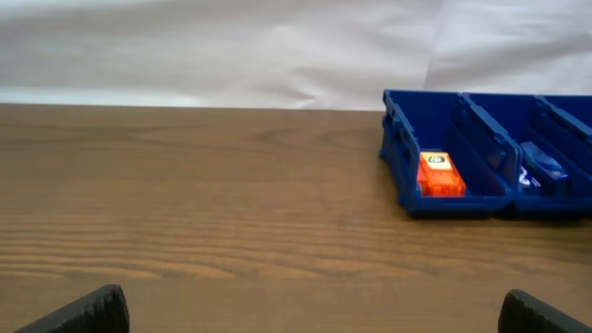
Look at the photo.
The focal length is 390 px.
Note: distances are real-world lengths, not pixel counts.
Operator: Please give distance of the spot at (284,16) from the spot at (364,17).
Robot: 11.5 cm
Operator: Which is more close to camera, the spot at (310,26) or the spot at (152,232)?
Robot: the spot at (152,232)
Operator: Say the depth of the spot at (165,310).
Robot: 29.6 cm
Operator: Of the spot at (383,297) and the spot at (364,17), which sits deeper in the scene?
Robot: the spot at (364,17)
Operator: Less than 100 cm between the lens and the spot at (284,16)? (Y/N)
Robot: Y
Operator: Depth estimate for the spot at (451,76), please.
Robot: 59.7 cm
